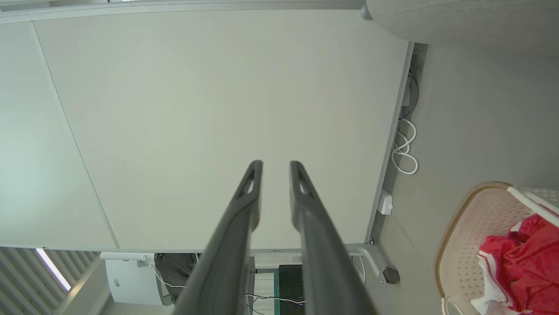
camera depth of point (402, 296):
82.5cm
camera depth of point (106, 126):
72.9cm
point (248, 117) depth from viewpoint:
73.5cm
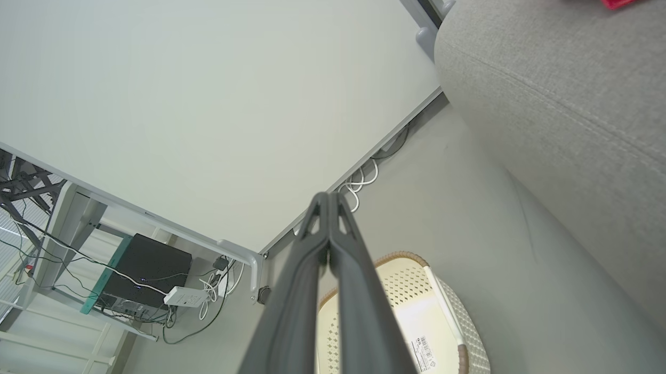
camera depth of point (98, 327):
210.8cm
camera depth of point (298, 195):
91.2cm
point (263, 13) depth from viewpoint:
57.5cm
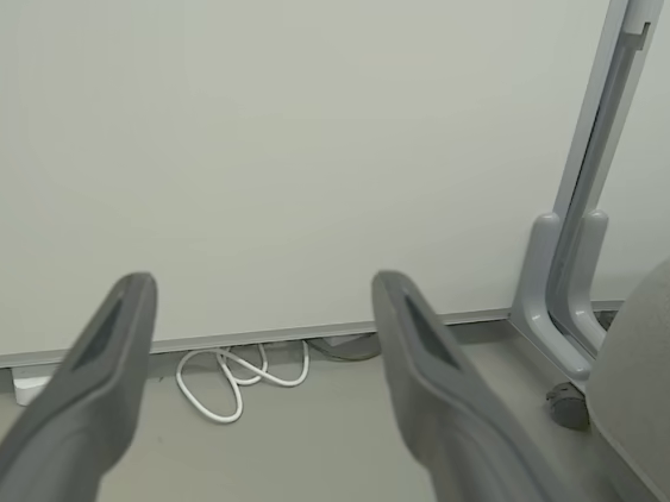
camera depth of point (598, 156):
84.4cm
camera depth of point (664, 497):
57.2cm
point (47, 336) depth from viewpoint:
73.9cm
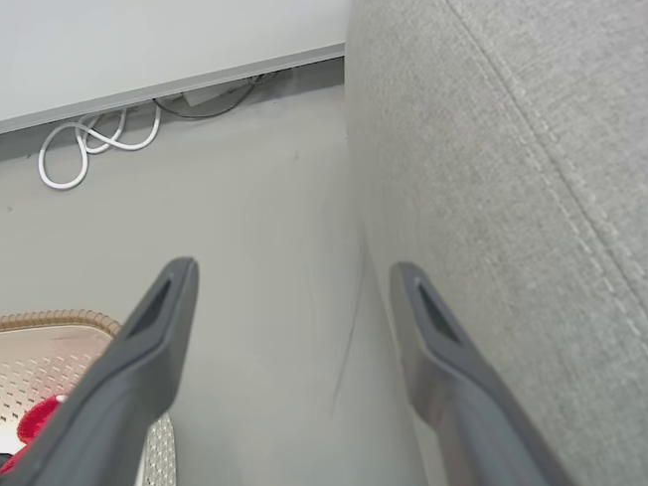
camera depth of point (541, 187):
16.1cm
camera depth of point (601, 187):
14.7cm
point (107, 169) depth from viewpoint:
71.2cm
